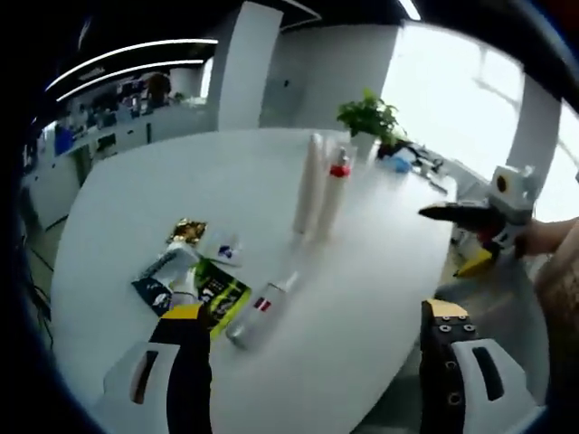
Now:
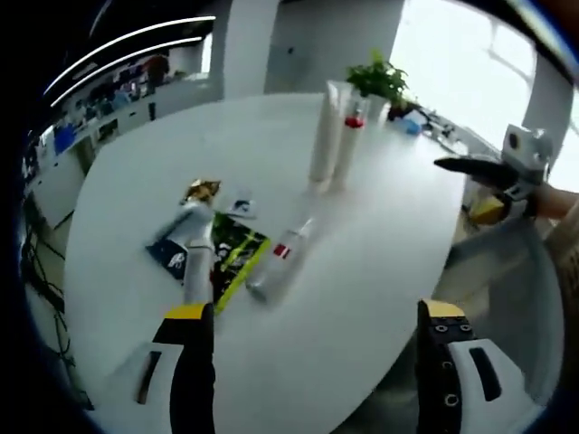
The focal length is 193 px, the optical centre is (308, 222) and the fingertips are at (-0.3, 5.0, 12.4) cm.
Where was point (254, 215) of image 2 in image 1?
[238, 263]
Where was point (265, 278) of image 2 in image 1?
[245, 329]
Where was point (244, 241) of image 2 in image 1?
[227, 289]
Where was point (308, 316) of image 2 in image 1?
[286, 365]
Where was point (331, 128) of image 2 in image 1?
[314, 180]
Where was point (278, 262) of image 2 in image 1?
[258, 315]
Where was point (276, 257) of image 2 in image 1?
[256, 310]
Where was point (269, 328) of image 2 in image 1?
[249, 375]
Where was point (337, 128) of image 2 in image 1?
[322, 179]
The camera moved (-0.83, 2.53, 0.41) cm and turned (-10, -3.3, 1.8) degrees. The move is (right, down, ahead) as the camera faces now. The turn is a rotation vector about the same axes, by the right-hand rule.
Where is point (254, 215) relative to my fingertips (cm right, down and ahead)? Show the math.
Match in image 1: (238, 263)
Lens distortion: too large to triangulate
Depth by eye ~ 26.7 cm
Right of the camera = (x - centre x) * depth / focal length = (254 - 308) * 26.7 / 193 = -7.5 cm
Down from the camera = (y - centre y) * depth / focal length = (215 - 222) * 26.7 / 193 = -1.0 cm
Offset = (right, down, depth) - fingertips = (-7.5, -1.0, 26.7) - (-0.3, 5.0, 12.4) = (-7.2, -6.0, 14.3) cm
Between the fingers? no
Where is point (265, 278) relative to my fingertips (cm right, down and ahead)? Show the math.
Match in image 1: (245, 329)
Lens distortion: too large to triangulate
Depth by eye ~ 19.1 cm
Right of the camera ~ -4.4 cm
Down from the camera ~ 5.8 cm
Offset = (right, down, depth) - fingertips = (-4.4, 5.8, 19.1) - (-0.3, 5.0, 12.4) = (-4.1, 0.8, 6.7) cm
Between the fingers? no
